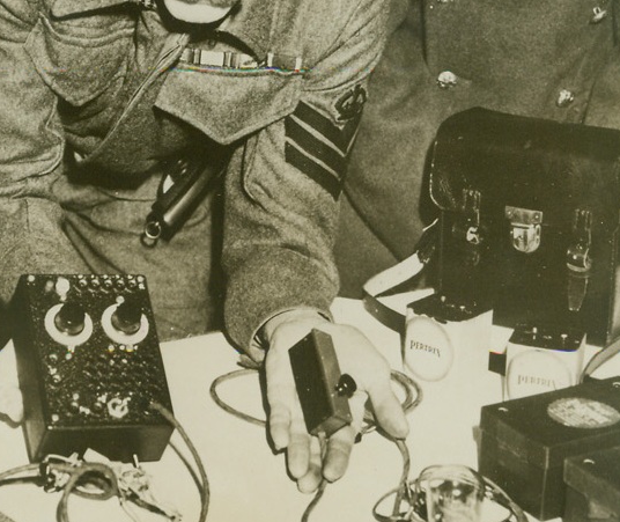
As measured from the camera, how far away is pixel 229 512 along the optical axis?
938 millimetres

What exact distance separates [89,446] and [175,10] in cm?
51

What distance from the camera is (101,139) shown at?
147 cm

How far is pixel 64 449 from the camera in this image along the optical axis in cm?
94

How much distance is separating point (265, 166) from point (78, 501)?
57 cm

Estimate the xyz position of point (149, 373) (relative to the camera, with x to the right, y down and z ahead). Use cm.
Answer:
(-15, 10, 98)

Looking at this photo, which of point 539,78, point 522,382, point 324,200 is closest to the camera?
point 522,382

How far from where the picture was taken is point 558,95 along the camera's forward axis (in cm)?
179

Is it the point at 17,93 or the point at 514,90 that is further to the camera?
the point at 514,90

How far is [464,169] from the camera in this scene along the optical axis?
4.50 feet

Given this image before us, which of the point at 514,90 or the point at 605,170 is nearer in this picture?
the point at 605,170

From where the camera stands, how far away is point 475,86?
5.77 ft

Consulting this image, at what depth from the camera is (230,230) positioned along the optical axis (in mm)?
1412

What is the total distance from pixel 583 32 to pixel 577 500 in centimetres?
105

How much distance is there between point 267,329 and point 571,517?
42 cm

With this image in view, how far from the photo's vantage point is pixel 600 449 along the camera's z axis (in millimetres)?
921

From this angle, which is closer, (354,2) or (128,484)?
(128,484)

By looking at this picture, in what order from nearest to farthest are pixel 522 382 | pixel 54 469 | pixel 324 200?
pixel 54 469 → pixel 522 382 → pixel 324 200

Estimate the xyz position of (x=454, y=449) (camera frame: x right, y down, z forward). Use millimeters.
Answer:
(142, 186, 1079)

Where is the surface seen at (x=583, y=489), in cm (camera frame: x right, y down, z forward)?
(22, 18, 89)

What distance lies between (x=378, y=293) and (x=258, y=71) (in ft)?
1.09

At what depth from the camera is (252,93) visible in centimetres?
137

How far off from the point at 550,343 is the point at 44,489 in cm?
55
